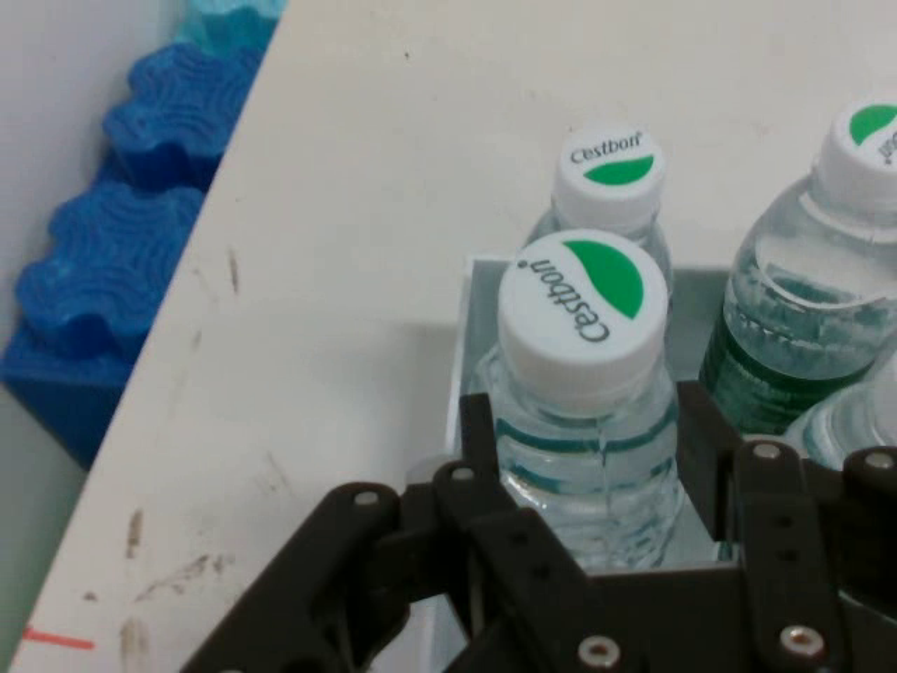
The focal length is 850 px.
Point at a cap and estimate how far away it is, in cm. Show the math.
Position in the image: (611, 164)
Edge pixels: (556, 171), (661, 181)
Span in the image = √((661 - 556)² + (181 - 171)²) = 105 px
True span ≈ 3.0 cm
Depth = focal length × true span / span in the image = 850 × 3.0 / 105 = 24.3 cm
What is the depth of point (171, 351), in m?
0.448
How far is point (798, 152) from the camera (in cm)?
50.2
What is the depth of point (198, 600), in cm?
37.2
